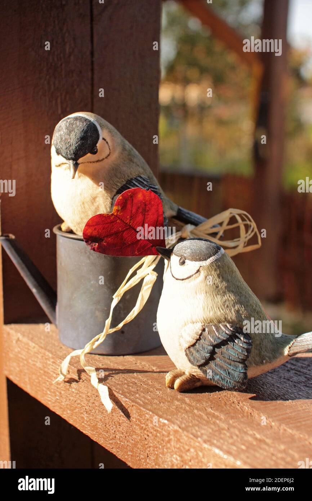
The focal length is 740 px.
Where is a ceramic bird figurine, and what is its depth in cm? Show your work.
Location: (97, 172)
Edge pixels: (52, 145), (196, 224)
Size in the image = sqrt((196 - 52)**2 + (224 - 145)**2) = 164 px
True size ~ 9.9 cm
Distance from the camera = focal length * true size / size in the image = 740 * 9.9 / 164 = 44.7 cm
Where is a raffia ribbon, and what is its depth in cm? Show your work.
Location: (151, 276)
Edge pixels: (54, 381), (242, 210)
Size in the image = sqrt((242 - 54)**2 + (381 - 210)**2) = 254 px
True size ~ 15.9 cm
Distance from the camera = focal length * true size / size in the image = 740 * 15.9 / 254 = 46.3 cm
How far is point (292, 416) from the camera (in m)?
0.393
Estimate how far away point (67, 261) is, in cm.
47.0
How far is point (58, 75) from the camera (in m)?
0.512
